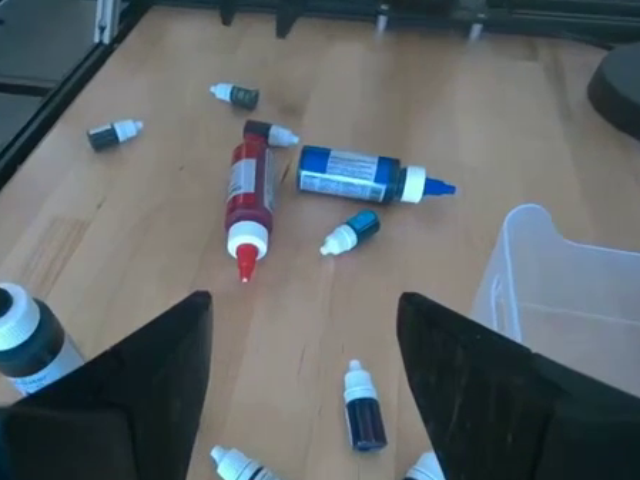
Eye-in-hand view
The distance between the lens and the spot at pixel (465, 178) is 40.0cm.
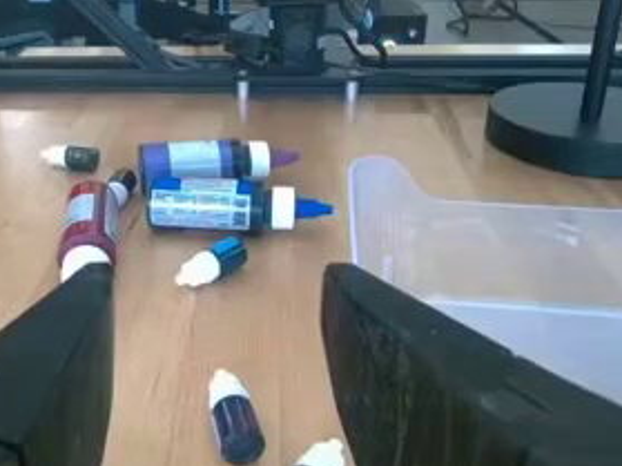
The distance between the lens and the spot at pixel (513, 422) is 7.0cm.
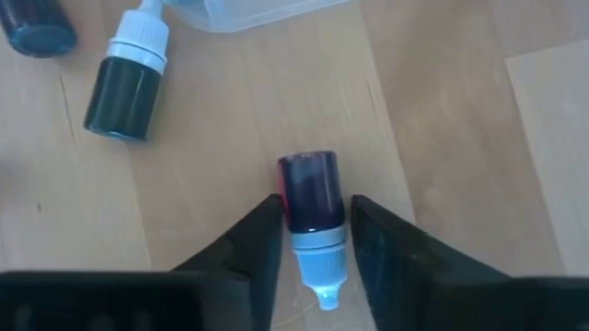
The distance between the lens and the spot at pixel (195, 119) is 11.0cm.
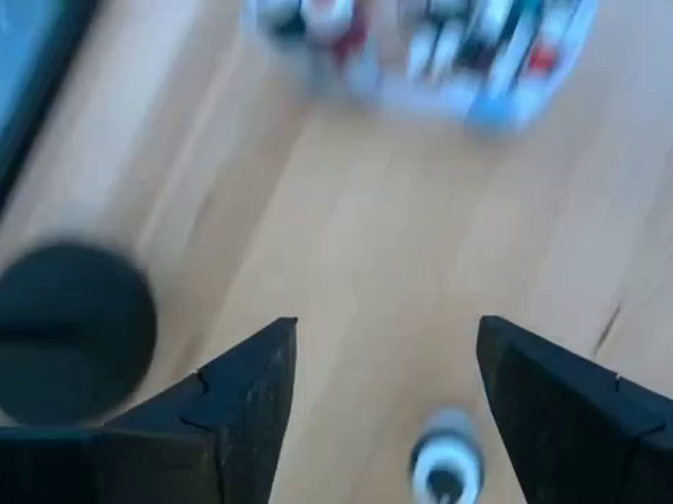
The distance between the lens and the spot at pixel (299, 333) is 31.7cm.
